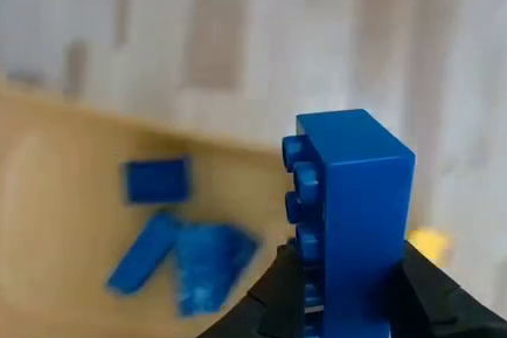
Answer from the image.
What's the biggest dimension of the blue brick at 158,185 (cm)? 4.3 cm
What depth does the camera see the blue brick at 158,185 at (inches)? 10.9 in
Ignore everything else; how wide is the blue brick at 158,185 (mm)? 31 mm
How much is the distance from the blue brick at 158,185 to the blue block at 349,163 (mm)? 228 mm
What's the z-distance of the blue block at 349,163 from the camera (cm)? 7.5 cm
